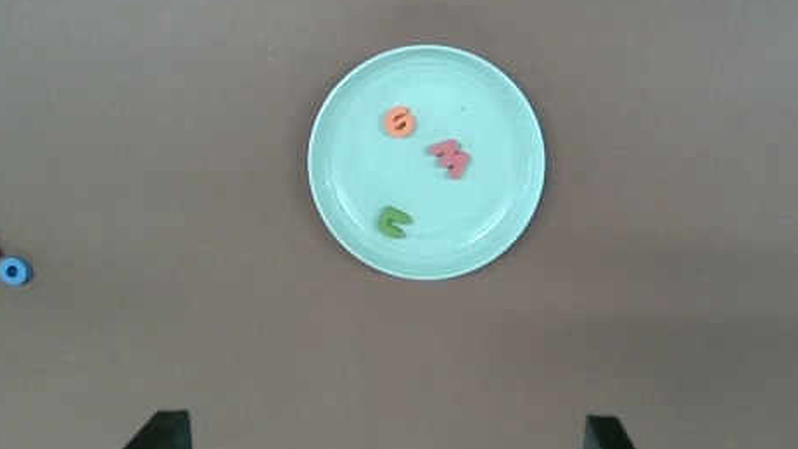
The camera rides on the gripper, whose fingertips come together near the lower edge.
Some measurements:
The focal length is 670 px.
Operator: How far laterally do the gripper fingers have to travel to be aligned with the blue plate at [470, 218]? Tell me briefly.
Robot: 4.4 centimeters right, roughly.
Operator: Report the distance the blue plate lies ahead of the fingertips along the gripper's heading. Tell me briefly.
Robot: Roughly 42.7 centimeters.
